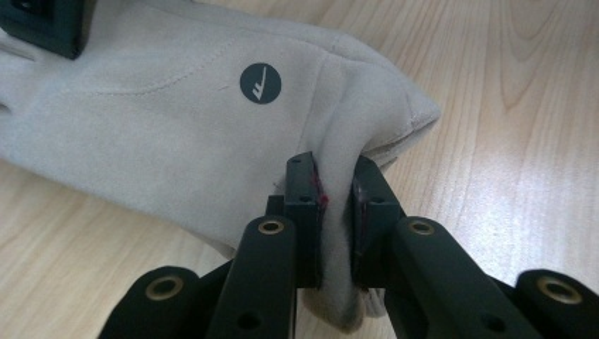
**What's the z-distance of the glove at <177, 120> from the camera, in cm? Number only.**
12.3

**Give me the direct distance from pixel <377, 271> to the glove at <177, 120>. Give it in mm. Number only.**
95

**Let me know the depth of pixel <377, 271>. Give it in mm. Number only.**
79

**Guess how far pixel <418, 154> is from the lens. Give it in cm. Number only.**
14.8

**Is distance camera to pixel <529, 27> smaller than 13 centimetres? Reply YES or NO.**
NO

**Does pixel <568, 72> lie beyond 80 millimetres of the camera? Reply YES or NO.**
YES

